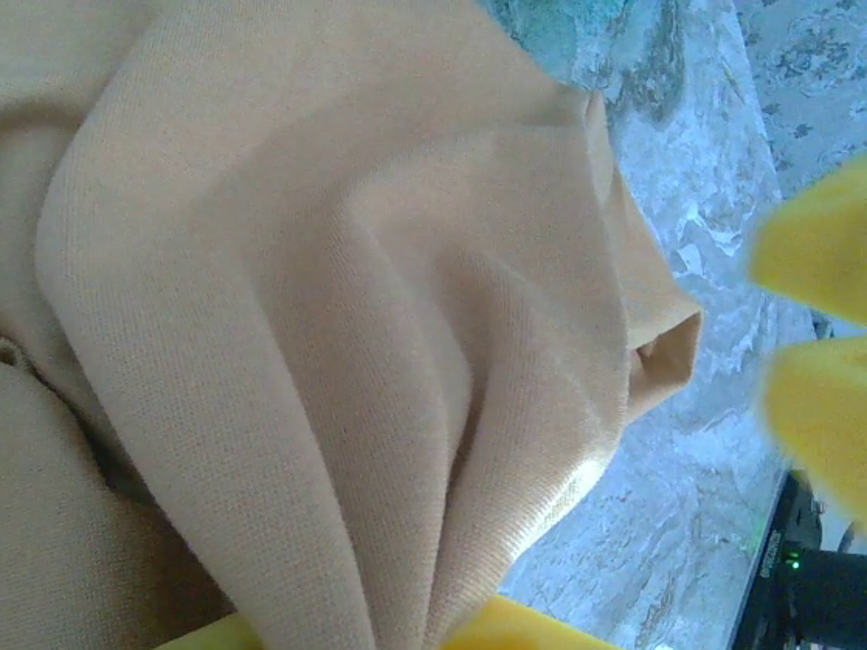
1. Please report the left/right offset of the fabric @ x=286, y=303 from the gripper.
Estimate: 1.4 centimetres to the left.
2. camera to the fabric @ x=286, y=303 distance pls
I'd estimate 8.2 centimetres.
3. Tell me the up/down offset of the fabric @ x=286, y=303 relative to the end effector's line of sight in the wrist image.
Estimate: 4.5 centimetres up.
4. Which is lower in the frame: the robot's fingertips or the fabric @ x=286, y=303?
In the frame, the robot's fingertips appear lower than the fabric @ x=286, y=303.
